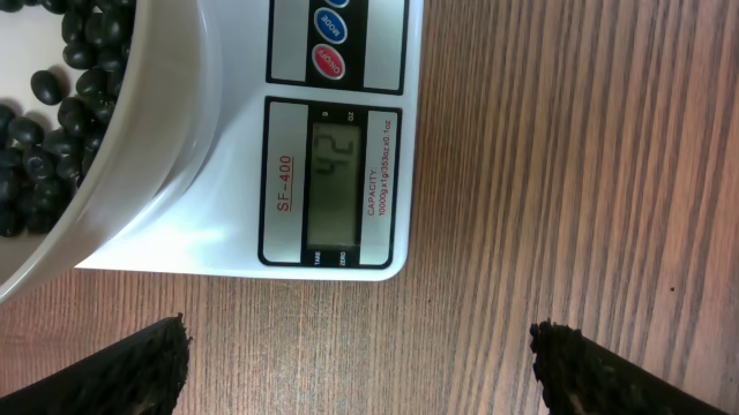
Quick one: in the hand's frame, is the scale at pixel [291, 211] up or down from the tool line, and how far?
0.4 cm up
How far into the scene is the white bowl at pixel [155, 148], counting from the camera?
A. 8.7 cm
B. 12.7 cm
A.
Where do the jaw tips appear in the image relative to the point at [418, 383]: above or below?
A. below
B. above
B.
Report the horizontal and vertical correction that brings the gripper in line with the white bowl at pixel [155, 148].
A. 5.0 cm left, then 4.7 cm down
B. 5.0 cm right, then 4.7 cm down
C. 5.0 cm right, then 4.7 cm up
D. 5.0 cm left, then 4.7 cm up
D.
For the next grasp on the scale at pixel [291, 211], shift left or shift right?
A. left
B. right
A.
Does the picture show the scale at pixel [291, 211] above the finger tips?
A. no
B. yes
B.
